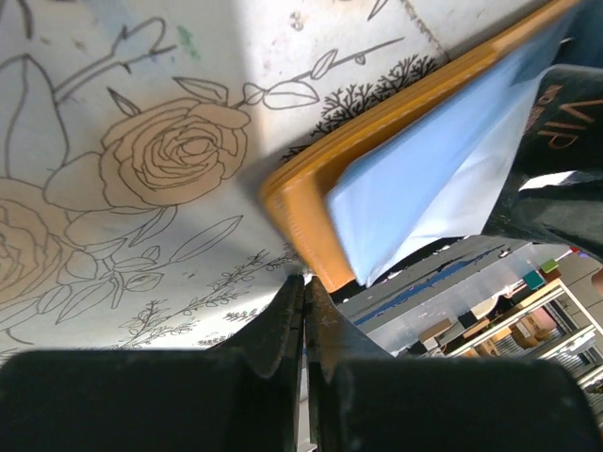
* **larger camera distance point (x=252, y=121) or point (x=423, y=193):** point (x=423, y=193)
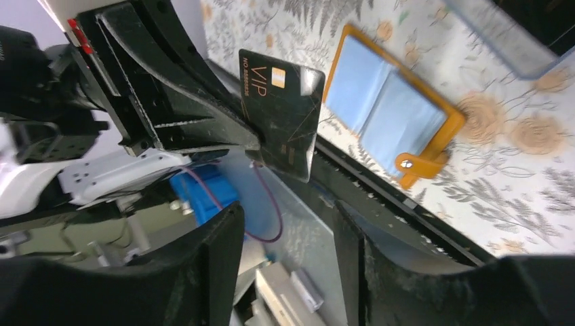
* **larger camera distance point (x=213, y=113) or point (x=281, y=242):** point (x=281, y=242)
